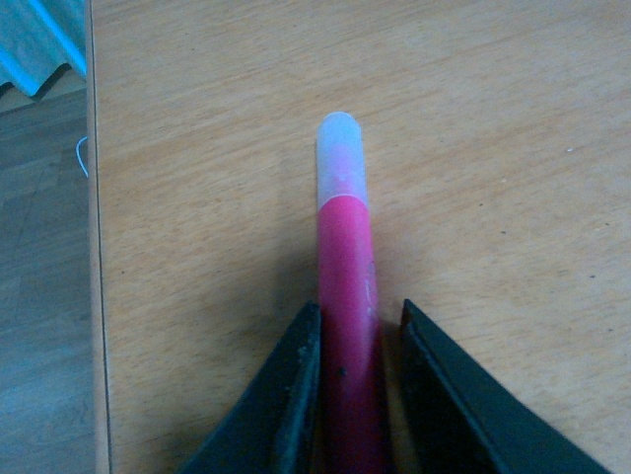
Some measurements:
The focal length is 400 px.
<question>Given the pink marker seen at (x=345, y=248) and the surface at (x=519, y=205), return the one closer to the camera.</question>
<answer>pink marker seen at (x=345, y=248)</answer>
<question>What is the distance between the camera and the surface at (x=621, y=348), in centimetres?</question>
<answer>9.4</answer>
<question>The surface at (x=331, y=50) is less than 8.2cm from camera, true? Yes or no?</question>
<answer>No.</answer>
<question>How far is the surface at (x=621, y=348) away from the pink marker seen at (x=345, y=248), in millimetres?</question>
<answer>71</answer>
